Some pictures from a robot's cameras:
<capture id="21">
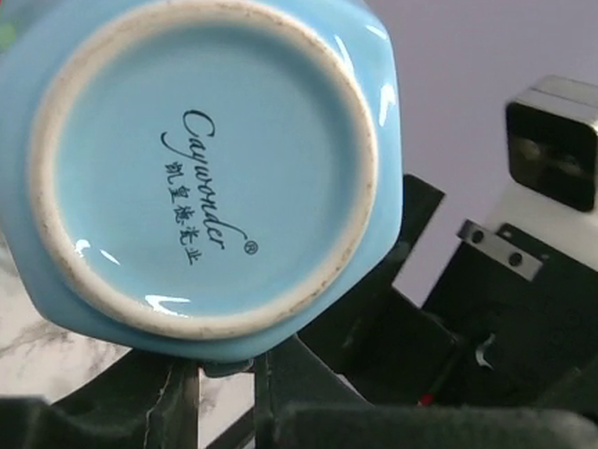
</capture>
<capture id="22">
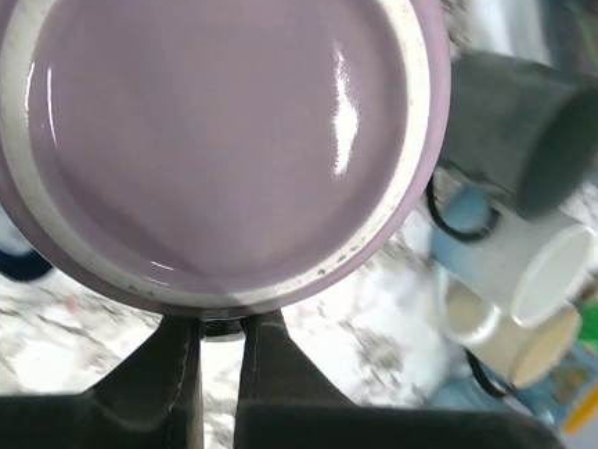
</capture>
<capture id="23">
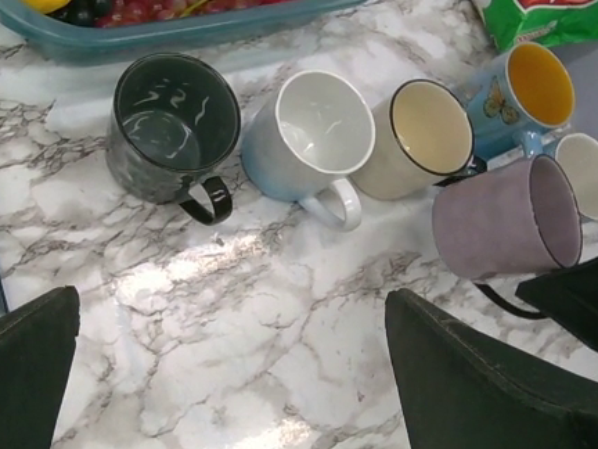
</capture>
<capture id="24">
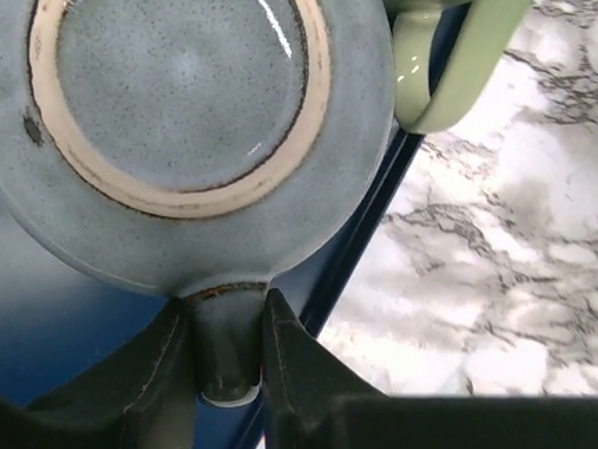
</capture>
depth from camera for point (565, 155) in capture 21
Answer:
0.209m
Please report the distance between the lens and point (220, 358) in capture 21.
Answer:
0.088m
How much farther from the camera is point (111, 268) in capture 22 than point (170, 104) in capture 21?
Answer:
0.029m
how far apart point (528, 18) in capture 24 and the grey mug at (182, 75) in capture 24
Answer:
0.175m
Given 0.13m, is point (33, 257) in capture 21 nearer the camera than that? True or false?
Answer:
true
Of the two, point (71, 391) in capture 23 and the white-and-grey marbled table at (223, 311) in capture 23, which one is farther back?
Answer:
the white-and-grey marbled table at (223, 311) in capture 23
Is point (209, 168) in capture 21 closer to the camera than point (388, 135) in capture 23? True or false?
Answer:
true
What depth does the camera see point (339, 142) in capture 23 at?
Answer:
0.463m
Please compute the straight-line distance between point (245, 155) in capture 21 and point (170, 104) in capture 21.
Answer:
0.013m
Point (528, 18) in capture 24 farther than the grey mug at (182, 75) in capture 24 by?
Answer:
0.128m
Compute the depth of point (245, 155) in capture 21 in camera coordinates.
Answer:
0.077m
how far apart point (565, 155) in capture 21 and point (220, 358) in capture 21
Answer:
0.172m
